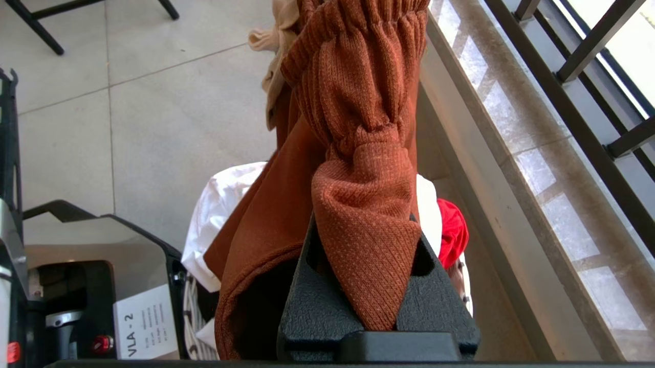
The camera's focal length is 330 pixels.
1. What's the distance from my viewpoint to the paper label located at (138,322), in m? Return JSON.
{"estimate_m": 0.504}
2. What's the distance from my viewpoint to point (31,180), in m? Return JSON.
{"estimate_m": 0.934}
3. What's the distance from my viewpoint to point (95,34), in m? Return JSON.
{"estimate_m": 1.148}
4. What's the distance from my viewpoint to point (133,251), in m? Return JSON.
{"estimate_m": 0.559}
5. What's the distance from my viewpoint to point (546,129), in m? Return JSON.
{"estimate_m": 0.523}
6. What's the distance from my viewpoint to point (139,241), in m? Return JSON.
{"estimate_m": 0.567}
